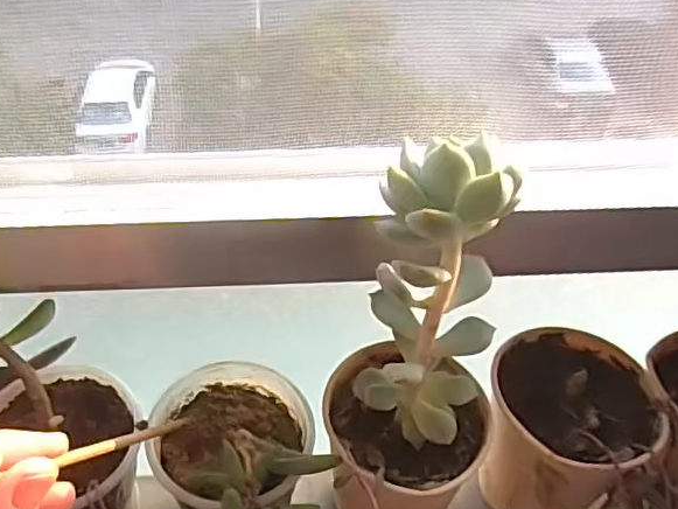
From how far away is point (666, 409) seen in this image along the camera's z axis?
298 mm

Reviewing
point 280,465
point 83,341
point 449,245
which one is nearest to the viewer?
point 449,245

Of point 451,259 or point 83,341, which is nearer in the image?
point 451,259

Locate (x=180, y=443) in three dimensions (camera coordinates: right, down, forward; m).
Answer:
(-0.070, 0.083, 0.288)

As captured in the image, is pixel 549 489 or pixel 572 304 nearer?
pixel 549 489

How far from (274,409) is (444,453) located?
0.08 m

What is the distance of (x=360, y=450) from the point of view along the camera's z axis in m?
0.28

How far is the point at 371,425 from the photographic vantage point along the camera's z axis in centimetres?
29.0

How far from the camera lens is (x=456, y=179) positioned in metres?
0.20

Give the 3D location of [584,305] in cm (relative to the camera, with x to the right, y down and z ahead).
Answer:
(13.0, 2.7, 36.8)

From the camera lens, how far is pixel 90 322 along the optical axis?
33.9 cm

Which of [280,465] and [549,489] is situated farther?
[549,489]

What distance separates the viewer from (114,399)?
0.963 feet

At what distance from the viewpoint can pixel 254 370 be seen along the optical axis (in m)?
0.31

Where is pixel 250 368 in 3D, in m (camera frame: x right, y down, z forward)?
(-0.041, 0.052, 0.306)

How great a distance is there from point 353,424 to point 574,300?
0.497 feet

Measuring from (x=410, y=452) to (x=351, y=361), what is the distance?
48mm

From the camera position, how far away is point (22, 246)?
0.26 m

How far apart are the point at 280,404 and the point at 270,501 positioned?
53 mm

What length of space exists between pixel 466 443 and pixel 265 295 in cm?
12.3

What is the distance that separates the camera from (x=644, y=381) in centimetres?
31.1

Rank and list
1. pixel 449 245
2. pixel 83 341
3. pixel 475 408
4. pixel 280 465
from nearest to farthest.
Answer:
1. pixel 449 245
2. pixel 280 465
3. pixel 475 408
4. pixel 83 341

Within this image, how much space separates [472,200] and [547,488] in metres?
0.16
